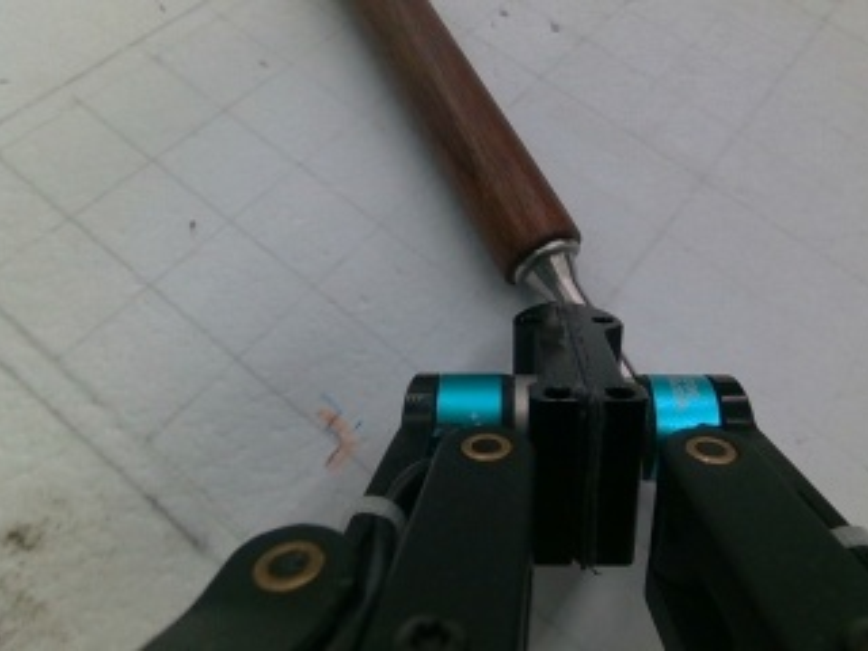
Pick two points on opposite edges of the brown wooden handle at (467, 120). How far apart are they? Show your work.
Real size ≈ 1.6 cm
Edges: (432, 141), (496, 105)
Apparent size = √((496 − 432)² + (141 − 105)²) = 73 px
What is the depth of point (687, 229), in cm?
13.2
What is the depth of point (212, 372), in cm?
10.6
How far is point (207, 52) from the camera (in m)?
0.14
